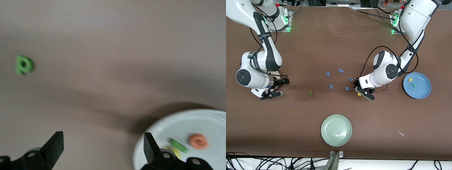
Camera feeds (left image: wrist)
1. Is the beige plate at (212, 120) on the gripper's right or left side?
right
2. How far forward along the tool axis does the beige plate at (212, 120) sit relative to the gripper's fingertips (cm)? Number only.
4.4
